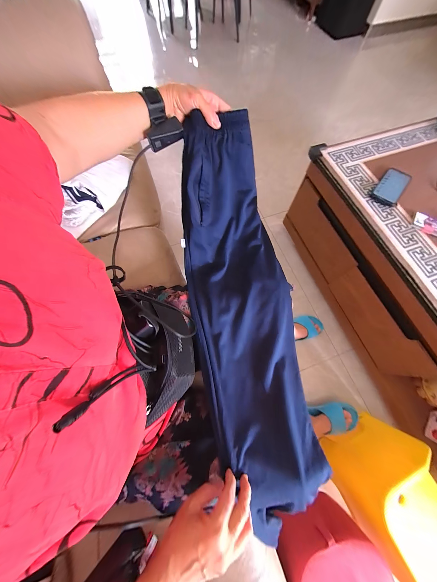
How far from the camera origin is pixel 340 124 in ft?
4.385

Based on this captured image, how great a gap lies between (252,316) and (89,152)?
428 mm

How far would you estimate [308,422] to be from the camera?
37.9cm

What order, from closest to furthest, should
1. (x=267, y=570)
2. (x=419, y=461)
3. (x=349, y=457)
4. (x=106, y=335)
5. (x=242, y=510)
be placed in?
(x=106, y=335), (x=242, y=510), (x=267, y=570), (x=419, y=461), (x=349, y=457)

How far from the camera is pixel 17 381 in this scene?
14.5 centimetres

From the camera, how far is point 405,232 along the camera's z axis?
1.763ft

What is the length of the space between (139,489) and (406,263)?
798 mm

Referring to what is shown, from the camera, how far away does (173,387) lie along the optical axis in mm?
301

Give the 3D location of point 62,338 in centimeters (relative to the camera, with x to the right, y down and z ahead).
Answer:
(-14.9, 4.5, 17.6)

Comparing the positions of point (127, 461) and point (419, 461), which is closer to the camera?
point (127, 461)

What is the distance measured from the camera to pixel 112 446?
0.207 meters

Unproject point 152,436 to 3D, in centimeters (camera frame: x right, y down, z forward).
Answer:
(-11.4, 24.9, 31.5)

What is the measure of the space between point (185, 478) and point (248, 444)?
12.1 centimetres

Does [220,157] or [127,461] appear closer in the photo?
[127,461]

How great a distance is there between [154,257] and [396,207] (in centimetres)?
74.5

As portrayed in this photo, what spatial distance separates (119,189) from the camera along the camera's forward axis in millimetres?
569

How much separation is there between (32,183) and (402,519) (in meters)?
1.355

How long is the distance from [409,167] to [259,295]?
72.3cm

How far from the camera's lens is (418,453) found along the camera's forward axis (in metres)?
0.495

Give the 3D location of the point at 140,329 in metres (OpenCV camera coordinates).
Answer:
(-0.129, 0.064, 0.305)

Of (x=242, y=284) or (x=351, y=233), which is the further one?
(x=351, y=233)

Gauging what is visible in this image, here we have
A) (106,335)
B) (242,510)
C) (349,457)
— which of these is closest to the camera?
(106,335)

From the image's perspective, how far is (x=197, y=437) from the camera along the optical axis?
338 mm
